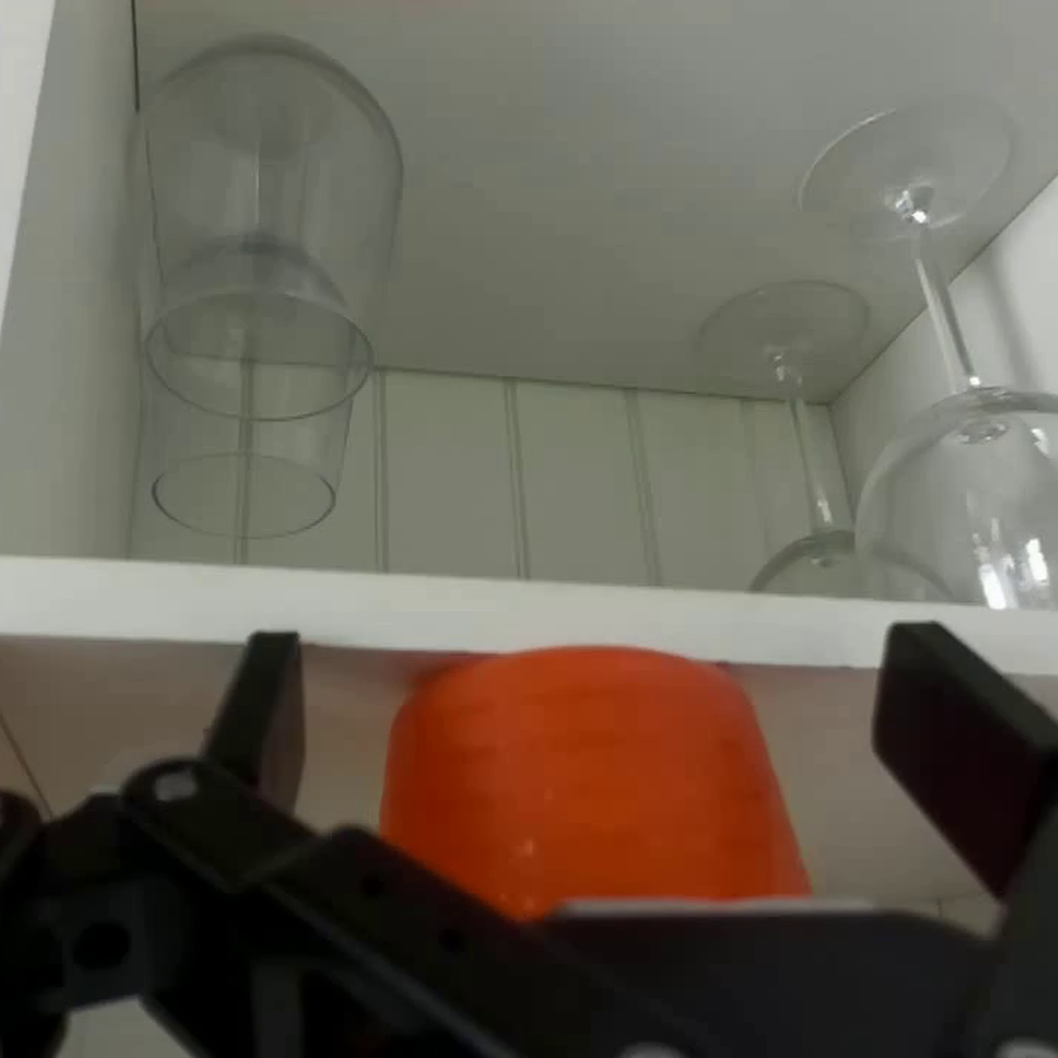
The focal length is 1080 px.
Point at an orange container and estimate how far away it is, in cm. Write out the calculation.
Position in the image: (578, 761)
Edges: (384, 796), (771, 764)
Apparent size = √((771 − 384)² + (796 − 764)²) = 388 px
True size ≈ 5.8 cm
Distance = focal length × true size / apparent size = 1080 × 5.8 / 388 = 16.1 cm
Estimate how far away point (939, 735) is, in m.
0.142
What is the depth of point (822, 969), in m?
0.089
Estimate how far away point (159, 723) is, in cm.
18.4
